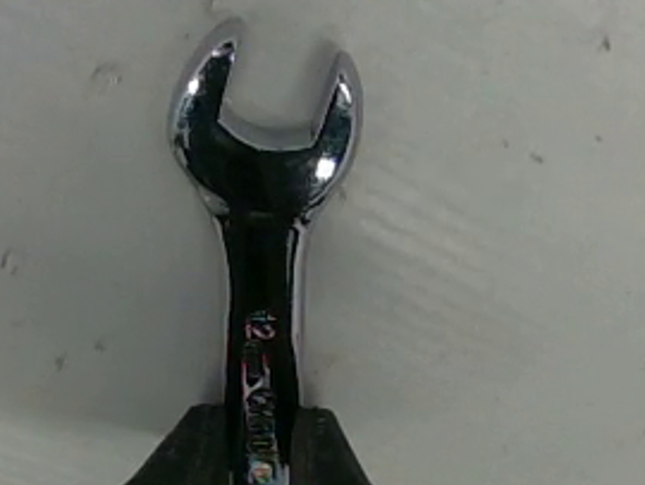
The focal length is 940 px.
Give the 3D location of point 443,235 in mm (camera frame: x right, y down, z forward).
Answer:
(17, -1, 136)

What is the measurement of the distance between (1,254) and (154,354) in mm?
27

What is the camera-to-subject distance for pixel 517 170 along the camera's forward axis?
5.22 inches

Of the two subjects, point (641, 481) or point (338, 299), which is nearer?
point (338, 299)

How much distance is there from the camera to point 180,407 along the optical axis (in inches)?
5.62

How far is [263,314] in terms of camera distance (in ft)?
0.434

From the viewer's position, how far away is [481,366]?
14.8 cm

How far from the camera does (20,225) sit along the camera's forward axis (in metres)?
0.126

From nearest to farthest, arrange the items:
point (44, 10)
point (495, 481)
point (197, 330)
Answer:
1. point (44, 10)
2. point (197, 330)
3. point (495, 481)

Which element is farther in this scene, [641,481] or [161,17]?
[641,481]

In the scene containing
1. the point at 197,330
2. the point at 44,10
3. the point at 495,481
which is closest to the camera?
the point at 44,10

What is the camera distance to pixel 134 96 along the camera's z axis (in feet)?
0.394

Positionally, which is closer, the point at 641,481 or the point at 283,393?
the point at 283,393

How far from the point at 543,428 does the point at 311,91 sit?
2.81 inches

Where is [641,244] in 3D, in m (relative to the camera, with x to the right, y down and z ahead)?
(0.048, 0.001, 0.141)

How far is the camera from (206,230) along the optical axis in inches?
5.11

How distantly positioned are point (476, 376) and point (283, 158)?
5.0cm

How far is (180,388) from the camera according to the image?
0.464ft

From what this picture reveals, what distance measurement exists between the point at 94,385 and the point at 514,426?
6.9 centimetres

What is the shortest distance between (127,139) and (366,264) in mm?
38

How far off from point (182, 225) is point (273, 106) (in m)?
0.021

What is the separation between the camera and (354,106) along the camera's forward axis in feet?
0.403

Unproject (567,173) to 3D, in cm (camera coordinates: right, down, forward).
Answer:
(3.4, -1.0, 13.4)
